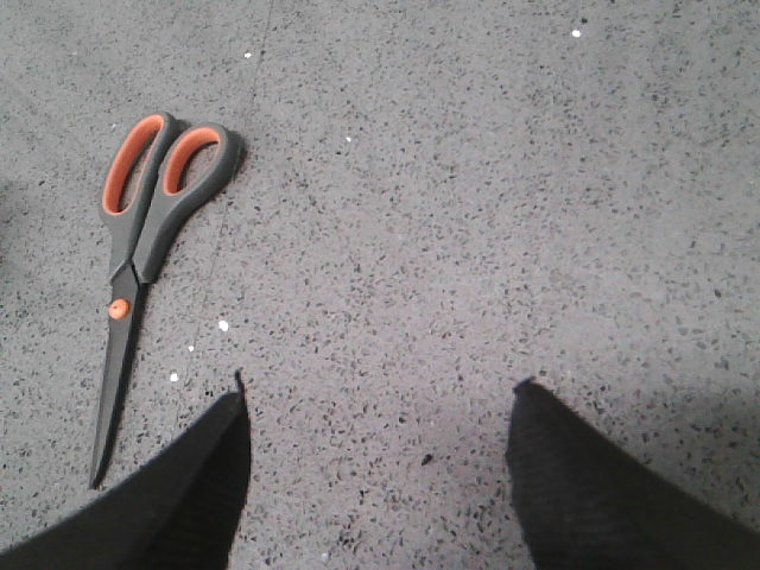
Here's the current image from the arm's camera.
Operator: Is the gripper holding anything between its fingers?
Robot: No, there is nothing between the gripper's fingers.
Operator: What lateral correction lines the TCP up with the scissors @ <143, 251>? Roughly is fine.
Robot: Left: 5 in.
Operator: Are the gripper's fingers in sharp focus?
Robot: No, the fingers look blurry compared with the surface behind them.
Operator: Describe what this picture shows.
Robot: A pair of closed scissors with grey and orange handles lies on a speckled grey surface, with two dark gripper fingers reaching in from the bottom edge.
